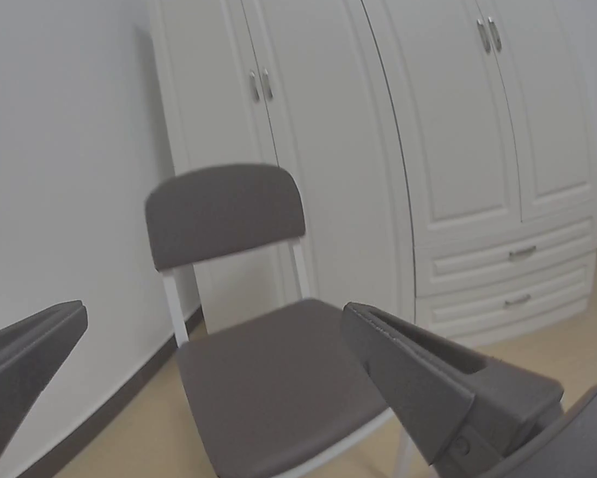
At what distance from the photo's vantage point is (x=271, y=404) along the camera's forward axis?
42.5 cm

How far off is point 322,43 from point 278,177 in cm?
49.3

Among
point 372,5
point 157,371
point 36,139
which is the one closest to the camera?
point 36,139

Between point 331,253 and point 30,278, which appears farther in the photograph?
point 331,253

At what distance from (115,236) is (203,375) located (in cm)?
69.9

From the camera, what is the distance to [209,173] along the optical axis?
60.3 cm

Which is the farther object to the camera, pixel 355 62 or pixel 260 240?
pixel 355 62

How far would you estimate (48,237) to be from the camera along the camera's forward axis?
24.34 inches

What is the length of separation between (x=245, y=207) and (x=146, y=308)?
2.457 ft

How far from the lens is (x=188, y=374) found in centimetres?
49.4

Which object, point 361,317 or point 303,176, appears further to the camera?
point 303,176

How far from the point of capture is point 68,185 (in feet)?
2.248

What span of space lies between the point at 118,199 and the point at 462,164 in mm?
1221

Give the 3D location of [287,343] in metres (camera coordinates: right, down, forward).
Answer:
(-0.014, 0.210, 0.579)

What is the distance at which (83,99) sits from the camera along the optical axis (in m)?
0.725

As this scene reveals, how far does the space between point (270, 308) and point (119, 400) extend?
65.4cm

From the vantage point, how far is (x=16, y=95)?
1.502 feet

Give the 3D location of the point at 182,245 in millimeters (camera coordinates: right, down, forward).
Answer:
(-243, 20, 572)

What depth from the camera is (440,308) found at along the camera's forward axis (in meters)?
1.015

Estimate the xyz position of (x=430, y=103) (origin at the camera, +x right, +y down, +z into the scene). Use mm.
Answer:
(435, -391, 821)

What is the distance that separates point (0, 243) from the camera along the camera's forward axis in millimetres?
462

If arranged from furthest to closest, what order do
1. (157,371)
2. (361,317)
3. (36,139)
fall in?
(157,371), (36,139), (361,317)

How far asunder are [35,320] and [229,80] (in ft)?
3.205
